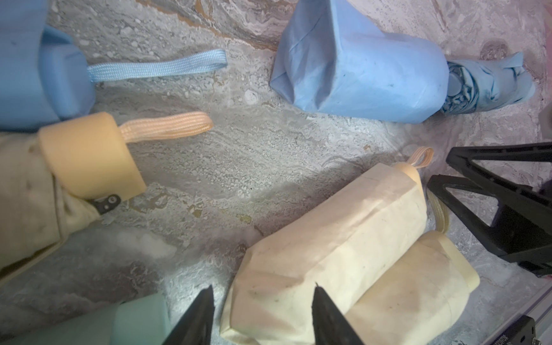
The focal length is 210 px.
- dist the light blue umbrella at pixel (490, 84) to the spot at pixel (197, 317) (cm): 29.9
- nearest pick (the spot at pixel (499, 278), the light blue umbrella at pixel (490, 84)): light blue umbrella at pixel (490, 84)
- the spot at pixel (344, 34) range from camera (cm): 12.3
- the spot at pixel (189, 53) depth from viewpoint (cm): 13.9
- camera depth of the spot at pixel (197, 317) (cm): 7.4
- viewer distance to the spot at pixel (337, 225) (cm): 14.0
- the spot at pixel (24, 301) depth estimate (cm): 10.0
